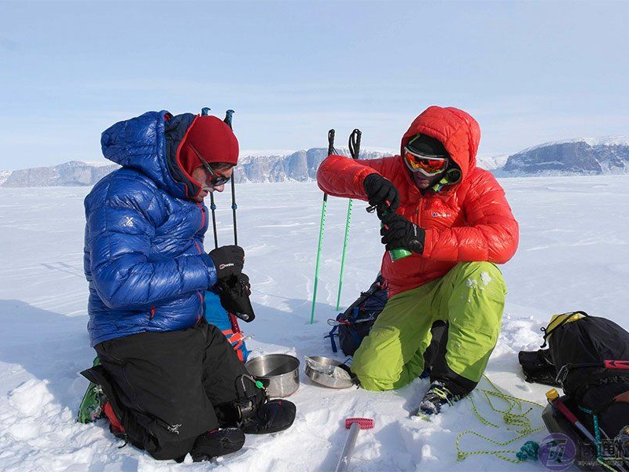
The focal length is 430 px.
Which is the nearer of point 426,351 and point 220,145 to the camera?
point 220,145

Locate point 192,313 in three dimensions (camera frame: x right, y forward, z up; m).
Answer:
(-0.74, 2.62, -0.47)

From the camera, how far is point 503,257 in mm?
2655

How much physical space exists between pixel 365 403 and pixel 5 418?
2.14 meters

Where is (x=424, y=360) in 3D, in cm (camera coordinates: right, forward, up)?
(80, 310, -90)

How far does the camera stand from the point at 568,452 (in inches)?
77.8

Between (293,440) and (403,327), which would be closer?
(293,440)

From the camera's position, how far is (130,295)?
2139 mm

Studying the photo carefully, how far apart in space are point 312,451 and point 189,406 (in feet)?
2.34

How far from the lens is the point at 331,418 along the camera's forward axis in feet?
8.45

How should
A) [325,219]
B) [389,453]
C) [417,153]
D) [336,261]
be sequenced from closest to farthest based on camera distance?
[389,453] < [417,153] < [336,261] < [325,219]

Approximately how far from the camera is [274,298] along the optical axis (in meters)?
5.36

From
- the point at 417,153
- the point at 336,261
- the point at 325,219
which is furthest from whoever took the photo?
the point at 325,219

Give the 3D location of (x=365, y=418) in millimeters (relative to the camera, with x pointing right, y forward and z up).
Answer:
(296, 2516, -1061)

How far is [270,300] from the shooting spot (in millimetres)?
5290

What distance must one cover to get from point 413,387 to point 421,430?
595 millimetres

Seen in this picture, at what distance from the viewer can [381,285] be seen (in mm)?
4026

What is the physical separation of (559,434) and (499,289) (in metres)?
0.81

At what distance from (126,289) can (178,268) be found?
0.29 meters

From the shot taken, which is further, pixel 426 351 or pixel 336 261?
pixel 336 261

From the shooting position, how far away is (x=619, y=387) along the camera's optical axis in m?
1.93

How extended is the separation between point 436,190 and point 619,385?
1.48 m

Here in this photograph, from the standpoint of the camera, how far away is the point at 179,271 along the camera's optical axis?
2.31 m
